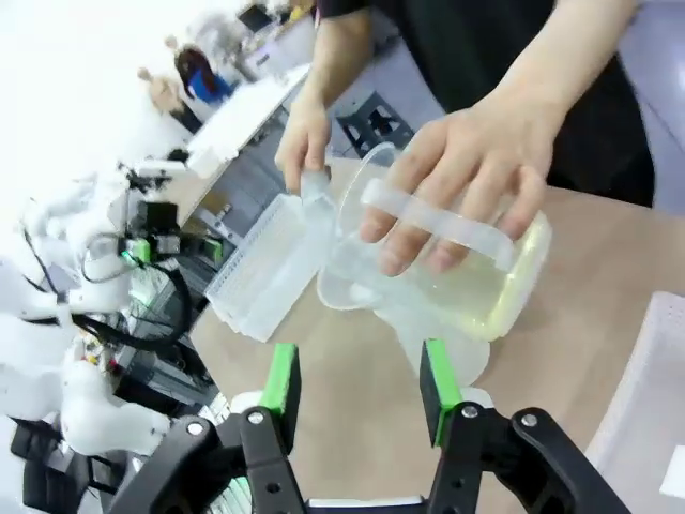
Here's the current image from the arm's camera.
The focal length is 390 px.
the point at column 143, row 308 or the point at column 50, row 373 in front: point at column 50, row 373
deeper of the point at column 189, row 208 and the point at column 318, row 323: point at column 189, row 208
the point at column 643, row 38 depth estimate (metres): 1.656
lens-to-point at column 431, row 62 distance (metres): 0.494
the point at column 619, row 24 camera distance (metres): 0.254
